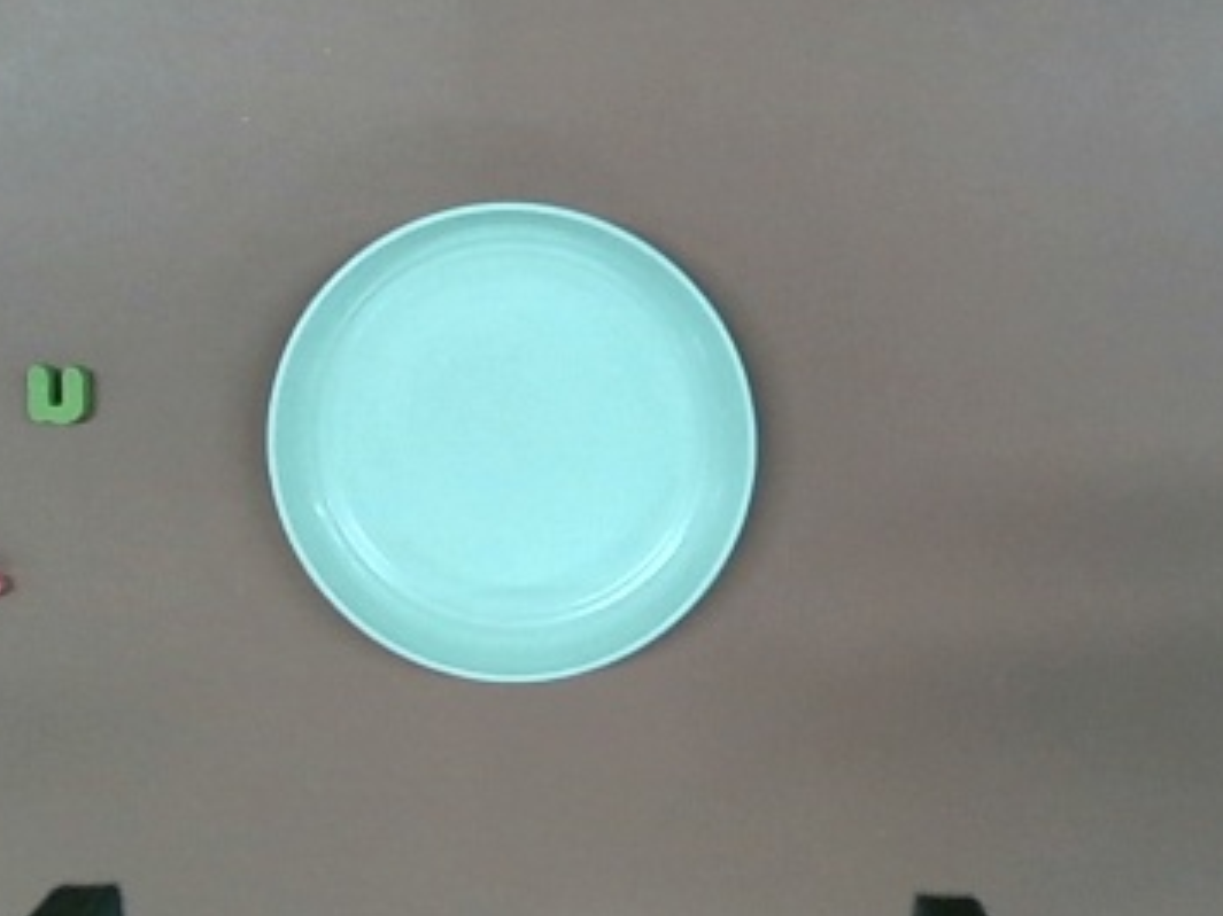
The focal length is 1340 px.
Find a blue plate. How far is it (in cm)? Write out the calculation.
Location: (515, 408)
Edge pixels: (270, 442), (756, 442)
Span in the image = 756 - 270 = 486 px
Physical span: about 19.8 cm
Distance from the camera = focal length * physical span / span in the image = 1340 * 19.8 / 486 = 54.6 cm
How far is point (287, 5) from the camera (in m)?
0.536
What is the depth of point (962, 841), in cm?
60.1
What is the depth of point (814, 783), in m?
0.596
